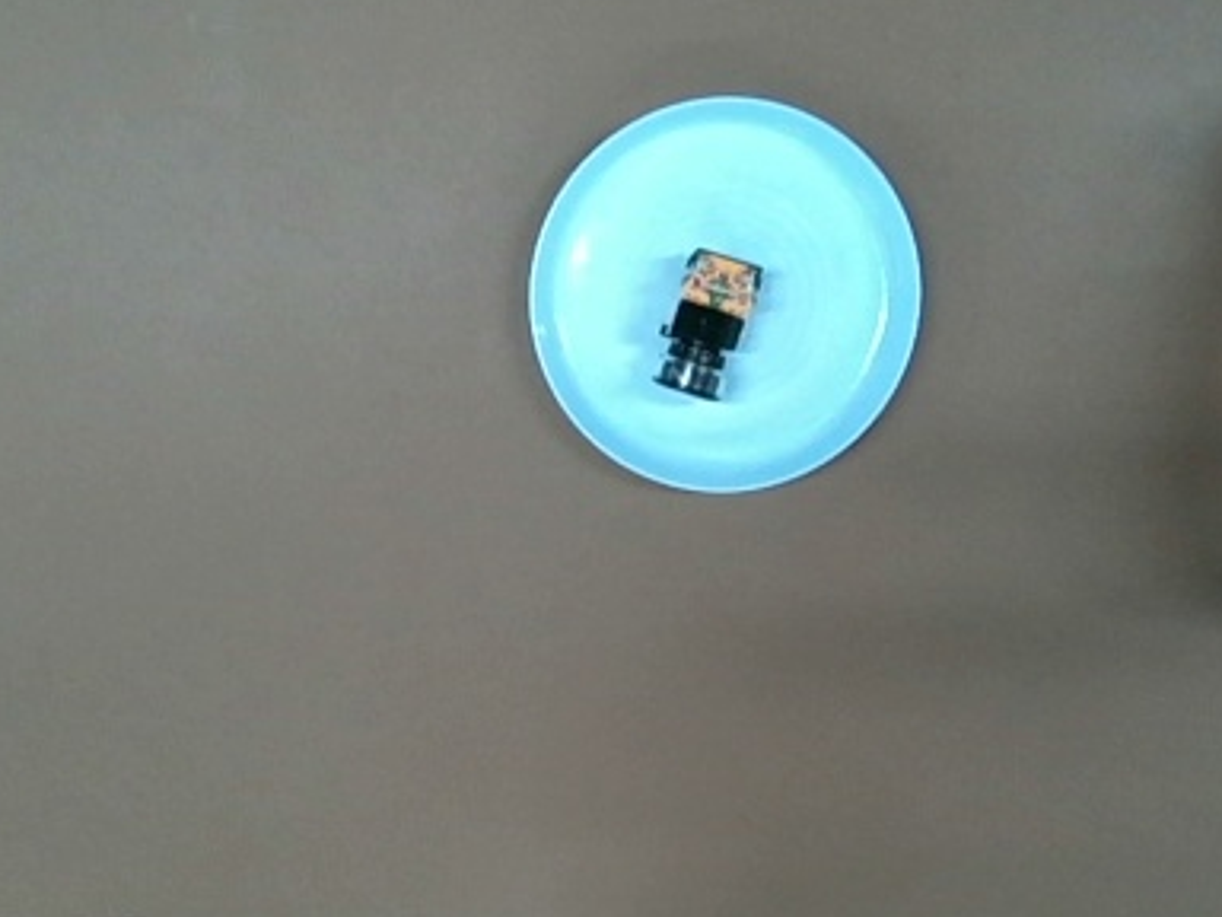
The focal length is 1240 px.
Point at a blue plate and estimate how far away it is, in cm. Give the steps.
Pixel: (752, 179)
Edges: (586, 433), (865, 154)
Size in pixels = √((865 - 586)² + (433 - 154)²) = 395 px
Actual size ≈ 18.6 cm
Depth = focal length × actual size / size in pixels = 1240 × 18.6 / 395 = 58.4 cm
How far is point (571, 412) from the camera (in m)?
0.604
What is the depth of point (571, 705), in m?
0.648
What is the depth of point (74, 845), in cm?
67.6
